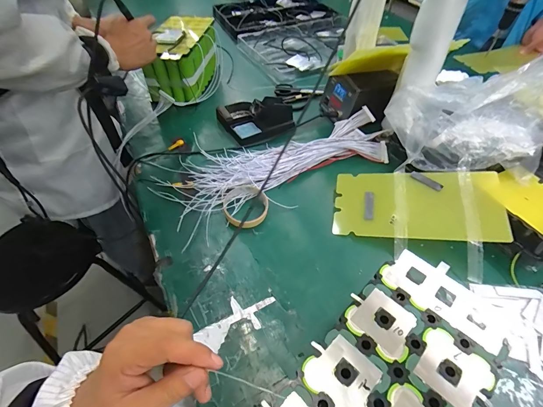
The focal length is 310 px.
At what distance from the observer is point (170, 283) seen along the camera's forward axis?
1.574 ft

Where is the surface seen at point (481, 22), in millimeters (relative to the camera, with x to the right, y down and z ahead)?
(743, -641, 1077)

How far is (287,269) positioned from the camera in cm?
50.7

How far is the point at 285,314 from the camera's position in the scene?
1.483 ft

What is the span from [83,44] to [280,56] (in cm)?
69.4

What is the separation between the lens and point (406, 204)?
54.4cm

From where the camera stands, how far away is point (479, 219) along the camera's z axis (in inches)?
19.49

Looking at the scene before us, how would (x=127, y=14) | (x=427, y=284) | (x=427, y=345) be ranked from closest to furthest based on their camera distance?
1. (x=427, y=345)
2. (x=427, y=284)
3. (x=127, y=14)

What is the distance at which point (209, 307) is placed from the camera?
0.46m

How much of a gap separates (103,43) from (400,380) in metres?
0.65

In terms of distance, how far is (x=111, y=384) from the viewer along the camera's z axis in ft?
0.77

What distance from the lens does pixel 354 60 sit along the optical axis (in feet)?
2.14

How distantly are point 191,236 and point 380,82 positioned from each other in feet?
1.86

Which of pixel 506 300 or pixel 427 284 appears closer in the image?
pixel 427 284

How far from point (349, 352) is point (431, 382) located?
74mm

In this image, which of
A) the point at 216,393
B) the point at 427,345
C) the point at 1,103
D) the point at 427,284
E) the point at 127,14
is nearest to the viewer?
the point at 427,345

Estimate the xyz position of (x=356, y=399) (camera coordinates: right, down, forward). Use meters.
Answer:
(0.075, 0.172, 0.267)

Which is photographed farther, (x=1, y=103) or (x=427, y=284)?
(x=1, y=103)

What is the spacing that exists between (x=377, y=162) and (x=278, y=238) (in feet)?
0.98

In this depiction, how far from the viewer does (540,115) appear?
0.57 meters

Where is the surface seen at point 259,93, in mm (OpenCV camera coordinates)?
(-33, -316, 879)

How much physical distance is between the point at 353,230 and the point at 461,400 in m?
0.31

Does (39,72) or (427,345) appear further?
(39,72)
